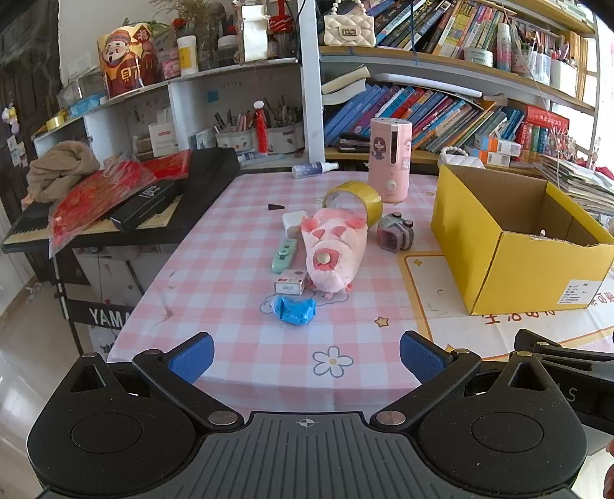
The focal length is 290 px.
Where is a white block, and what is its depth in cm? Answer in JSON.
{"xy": [293, 220], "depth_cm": 46.1}
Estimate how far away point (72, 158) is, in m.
0.71
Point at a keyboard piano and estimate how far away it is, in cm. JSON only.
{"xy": [167, 213], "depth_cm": 55.1}
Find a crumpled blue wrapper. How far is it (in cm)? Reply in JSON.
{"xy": [293, 310], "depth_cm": 30.9}
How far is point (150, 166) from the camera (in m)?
0.68
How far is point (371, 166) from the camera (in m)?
0.55
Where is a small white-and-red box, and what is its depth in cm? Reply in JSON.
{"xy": [290, 283], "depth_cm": 32.6}
